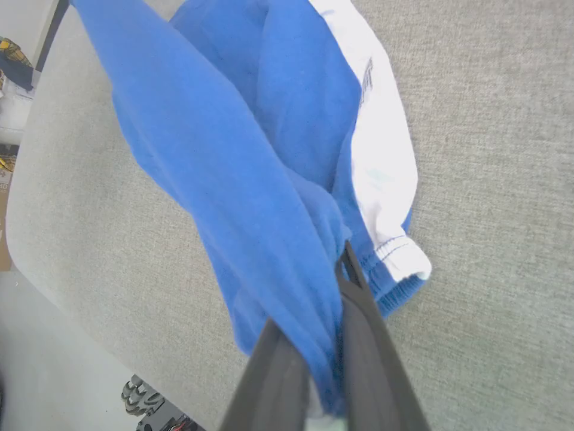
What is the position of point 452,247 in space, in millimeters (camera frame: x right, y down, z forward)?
(76, 15, 128)

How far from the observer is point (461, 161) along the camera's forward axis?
0.426 feet

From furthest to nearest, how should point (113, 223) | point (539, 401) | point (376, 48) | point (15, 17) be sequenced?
1. point (15, 17)
2. point (113, 223)
3. point (376, 48)
4. point (539, 401)

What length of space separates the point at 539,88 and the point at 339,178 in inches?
3.72

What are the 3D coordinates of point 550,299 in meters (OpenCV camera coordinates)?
(0.105, 0.034, 0.107)

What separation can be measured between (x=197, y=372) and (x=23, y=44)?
212.4 centimetres

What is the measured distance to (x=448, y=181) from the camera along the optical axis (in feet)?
0.432

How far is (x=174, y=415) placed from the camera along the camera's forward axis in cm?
48.3

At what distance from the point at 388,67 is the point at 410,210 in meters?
0.076

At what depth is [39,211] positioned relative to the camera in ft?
1.350

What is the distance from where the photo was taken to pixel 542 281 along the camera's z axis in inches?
4.28

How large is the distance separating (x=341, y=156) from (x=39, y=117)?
52.2 cm

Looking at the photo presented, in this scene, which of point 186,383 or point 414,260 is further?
point 186,383

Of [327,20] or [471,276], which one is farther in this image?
[327,20]

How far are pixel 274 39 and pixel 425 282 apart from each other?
6.04 inches

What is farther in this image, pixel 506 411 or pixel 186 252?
pixel 186 252

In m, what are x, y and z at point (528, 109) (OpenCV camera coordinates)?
(0.105, -0.046, 0.117)

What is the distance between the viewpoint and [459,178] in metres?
0.129

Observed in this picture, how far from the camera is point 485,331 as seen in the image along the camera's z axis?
0.119m

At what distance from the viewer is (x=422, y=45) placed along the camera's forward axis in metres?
0.147

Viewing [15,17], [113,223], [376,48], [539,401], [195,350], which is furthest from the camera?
[15,17]

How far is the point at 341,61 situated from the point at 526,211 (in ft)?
0.380

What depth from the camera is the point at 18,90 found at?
1.244 metres
